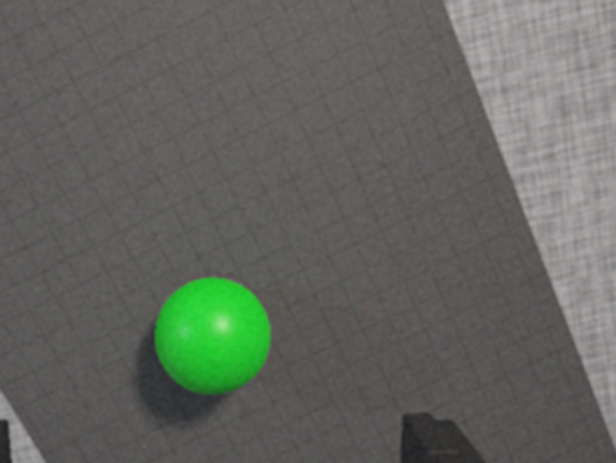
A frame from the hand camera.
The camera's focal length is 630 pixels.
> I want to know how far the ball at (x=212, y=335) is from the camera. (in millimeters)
approx. 212 millimeters
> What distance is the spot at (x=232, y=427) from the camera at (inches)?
approx. 10 inches
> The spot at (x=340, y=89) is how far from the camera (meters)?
approx. 0.25 meters
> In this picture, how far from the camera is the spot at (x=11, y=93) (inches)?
approx. 9 inches
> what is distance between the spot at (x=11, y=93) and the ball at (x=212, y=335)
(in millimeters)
approx. 116 millimeters
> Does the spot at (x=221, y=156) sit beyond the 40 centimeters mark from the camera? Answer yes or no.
no
